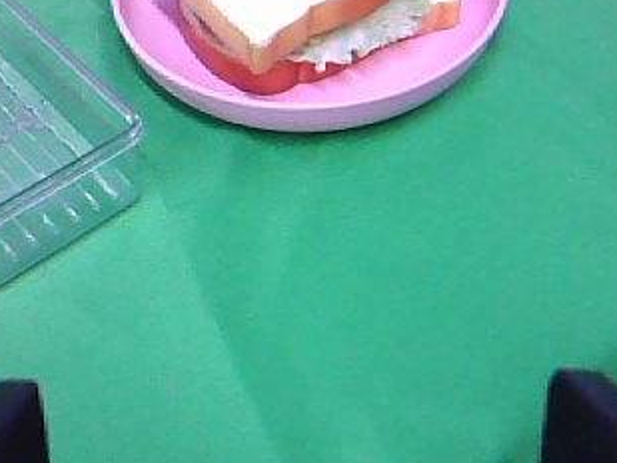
1. What's the range from the camera to point (x=384, y=2)? Tell me briefly.
49.3 centimeters or so.
2. What's the camera depth reading for point (x=310, y=70)? Tell me briefly.
Roughly 49.2 centimeters from the viewpoint.
3. Compute the depth of point (x=436, y=76) in camera coordinates. Tell me briefly.
Around 47.1 centimeters.
4. Checking: how far is point (x=10, y=162) from my camera right now? Tell me briefly.
It's 47.8 centimeters away.
5. Which is the closer of the two, point (x=68, y=356) or point (x=12, y=32)? Tell me briefly.
It's point (x=68, y=356).
6. Tell me how far into the scene point (x=262, y=248) sits, measured from the camera. Tell me briefly.
The depth is 44.5 centimeters.
